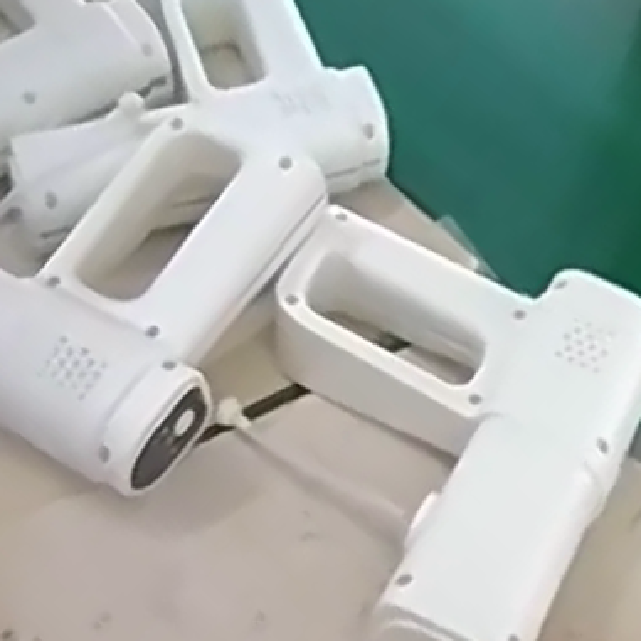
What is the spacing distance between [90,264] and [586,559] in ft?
0.908

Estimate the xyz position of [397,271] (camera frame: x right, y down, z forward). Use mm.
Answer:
(39, -25, 629)

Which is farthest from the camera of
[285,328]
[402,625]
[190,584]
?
[285,328]

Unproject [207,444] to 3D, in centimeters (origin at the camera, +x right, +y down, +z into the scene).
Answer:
(-5.5, 6.0, 60.4)

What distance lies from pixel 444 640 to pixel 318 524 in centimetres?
9.5

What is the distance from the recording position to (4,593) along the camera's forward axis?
55.3 cm

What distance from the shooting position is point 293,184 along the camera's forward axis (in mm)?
602

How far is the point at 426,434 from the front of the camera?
0.648 metres

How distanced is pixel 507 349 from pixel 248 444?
13.2 centimetres

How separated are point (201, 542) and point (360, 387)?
0.126 meters

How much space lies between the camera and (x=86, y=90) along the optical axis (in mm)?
703

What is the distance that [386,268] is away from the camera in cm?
62.9

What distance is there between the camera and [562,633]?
55.4 centimetres

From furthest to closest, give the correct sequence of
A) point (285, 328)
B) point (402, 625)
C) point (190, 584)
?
point (285, 328) → point (190, 584) → point (402, 625)

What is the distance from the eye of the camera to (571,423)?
0.560 metres

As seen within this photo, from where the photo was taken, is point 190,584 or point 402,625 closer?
point 402,625

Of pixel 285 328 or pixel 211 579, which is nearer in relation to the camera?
pixel 211 579

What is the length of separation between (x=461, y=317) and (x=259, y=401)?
11.0 centimetres

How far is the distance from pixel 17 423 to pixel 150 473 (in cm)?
6.5

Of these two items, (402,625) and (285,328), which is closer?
(402,625)

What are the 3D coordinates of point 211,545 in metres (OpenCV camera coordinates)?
(-0.050, 0.103, 0.570)

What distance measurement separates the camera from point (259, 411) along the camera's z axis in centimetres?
62.7

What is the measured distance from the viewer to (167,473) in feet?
1.941
